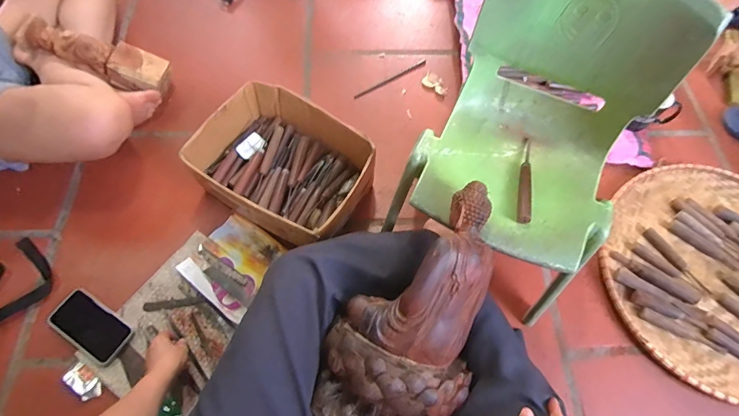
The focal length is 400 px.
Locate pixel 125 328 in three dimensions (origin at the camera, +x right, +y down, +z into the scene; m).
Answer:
(-0.450, 0.224, 0.731)

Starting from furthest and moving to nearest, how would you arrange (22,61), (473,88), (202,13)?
(202,13), (22,61), (473,88)

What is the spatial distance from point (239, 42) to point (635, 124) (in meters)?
1.04

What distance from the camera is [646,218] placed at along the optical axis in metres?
0.87

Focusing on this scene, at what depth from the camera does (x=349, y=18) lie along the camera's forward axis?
44.38 inches

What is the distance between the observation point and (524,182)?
615mm

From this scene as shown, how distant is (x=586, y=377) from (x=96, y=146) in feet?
3.36

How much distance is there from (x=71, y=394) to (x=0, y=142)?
0.48 metres

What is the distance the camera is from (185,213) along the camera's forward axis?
836 mm

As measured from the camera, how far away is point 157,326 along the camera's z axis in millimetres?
729

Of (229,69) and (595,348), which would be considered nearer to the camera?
(595,348)

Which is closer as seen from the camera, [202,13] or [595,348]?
[595,348]

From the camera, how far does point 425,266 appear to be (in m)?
0.51

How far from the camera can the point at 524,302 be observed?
79.5 centimetres

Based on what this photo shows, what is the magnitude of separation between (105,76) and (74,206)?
0.31 meters

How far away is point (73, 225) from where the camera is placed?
813 millimetres

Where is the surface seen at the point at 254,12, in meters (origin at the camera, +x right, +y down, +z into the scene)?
(-0.324, -0.551, 1.115)

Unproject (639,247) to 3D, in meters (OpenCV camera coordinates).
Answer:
(0.585, 0.086, 0.858)

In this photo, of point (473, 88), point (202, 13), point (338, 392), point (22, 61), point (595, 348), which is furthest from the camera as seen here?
point (202, 13)

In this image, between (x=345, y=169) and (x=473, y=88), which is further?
(x=345, y=169)

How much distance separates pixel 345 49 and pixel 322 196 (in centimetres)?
47.8

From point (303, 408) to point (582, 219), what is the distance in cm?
47.5

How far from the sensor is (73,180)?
863 millimetres
